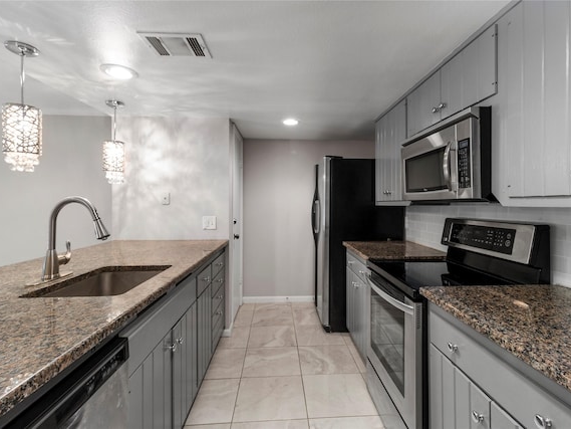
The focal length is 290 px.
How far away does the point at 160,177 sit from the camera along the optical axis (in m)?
2.88

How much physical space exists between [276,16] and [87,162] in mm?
2556

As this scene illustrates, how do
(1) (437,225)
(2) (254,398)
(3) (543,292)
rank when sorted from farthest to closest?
(1) (437,225)
(2) (254,398)
(3) (543,292)

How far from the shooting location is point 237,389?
2.11 m

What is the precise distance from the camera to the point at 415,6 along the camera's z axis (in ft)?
4.06

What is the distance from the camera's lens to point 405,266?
180 centimetres

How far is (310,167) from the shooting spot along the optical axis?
12.9ft

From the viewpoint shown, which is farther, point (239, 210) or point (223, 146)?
point (239, 210)

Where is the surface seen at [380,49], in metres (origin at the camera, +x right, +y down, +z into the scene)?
(0.53, -0.92, 1.59)

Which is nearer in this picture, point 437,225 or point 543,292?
point 543,292

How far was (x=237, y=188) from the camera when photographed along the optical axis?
3434mm

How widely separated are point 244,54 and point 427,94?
122 cm

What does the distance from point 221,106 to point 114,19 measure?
123 centimetres

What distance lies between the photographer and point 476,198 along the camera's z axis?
1.38 metres

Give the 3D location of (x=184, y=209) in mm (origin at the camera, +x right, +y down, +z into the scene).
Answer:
(-1011, -51, 2896)

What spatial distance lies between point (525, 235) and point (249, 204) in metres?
3.03

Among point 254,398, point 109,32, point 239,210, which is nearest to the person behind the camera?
point 109,32

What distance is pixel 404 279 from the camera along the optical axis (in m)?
1.48

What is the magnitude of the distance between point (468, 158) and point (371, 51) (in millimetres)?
793

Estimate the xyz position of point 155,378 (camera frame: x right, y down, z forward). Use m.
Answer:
(-0.56, 0.71, 1.25)

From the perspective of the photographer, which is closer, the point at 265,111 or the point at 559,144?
the point at 559,144

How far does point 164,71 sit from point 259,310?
282 cm

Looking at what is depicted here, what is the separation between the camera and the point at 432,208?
2.51 meters
